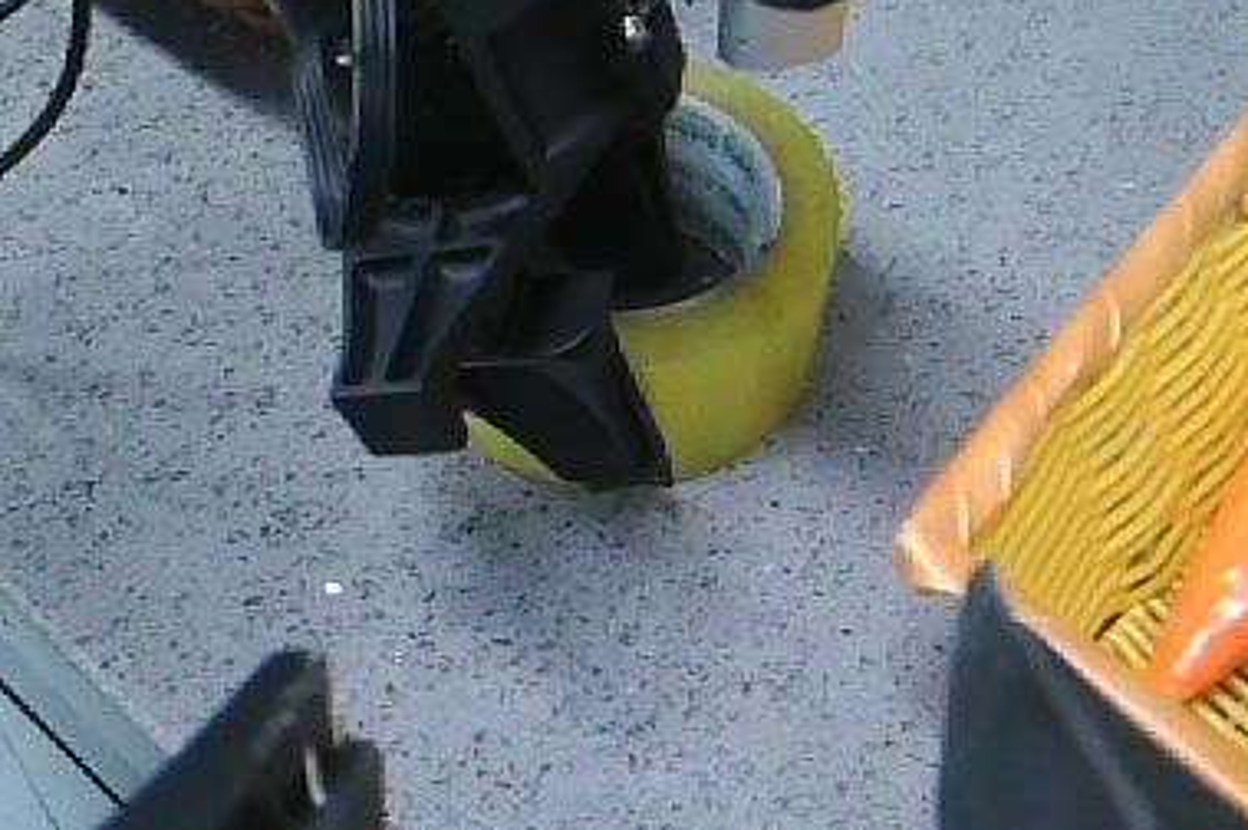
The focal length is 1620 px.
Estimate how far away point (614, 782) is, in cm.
34.6
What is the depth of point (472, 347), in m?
0.306
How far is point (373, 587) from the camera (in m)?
0.376
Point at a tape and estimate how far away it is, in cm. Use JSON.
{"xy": [719, 360], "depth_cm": 36.8}
